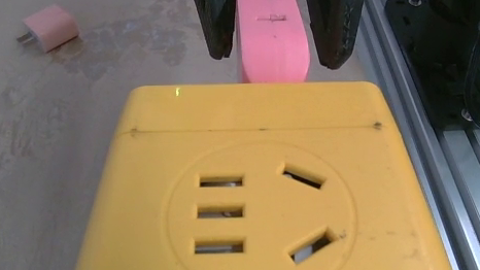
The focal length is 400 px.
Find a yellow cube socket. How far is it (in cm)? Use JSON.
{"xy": [264, 257], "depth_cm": 5.9}
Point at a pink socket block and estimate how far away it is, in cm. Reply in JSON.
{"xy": [273, 43], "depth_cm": 9.7}
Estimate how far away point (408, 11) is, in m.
0.48
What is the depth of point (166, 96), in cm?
8.4
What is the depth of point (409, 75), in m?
0.43
